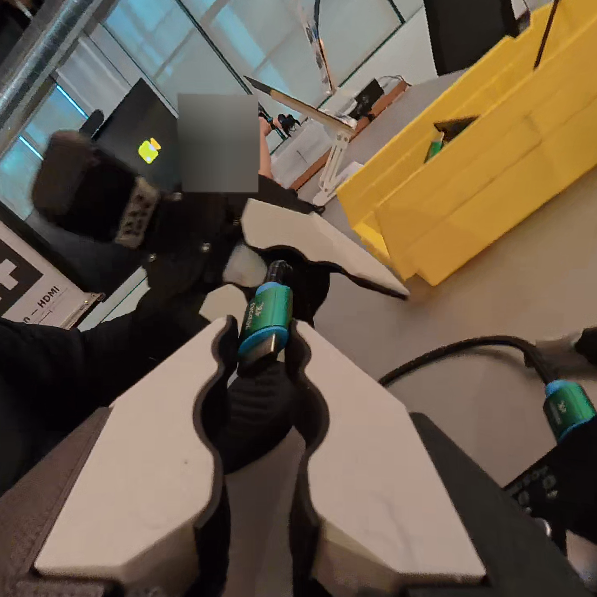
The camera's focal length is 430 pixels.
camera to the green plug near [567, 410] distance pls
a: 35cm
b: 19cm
b
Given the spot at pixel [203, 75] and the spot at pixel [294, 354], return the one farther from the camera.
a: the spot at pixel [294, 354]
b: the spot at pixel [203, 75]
b
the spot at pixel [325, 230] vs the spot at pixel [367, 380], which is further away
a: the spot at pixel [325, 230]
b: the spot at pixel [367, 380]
a
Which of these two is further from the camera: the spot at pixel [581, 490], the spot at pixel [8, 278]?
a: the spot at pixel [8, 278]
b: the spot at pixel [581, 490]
a
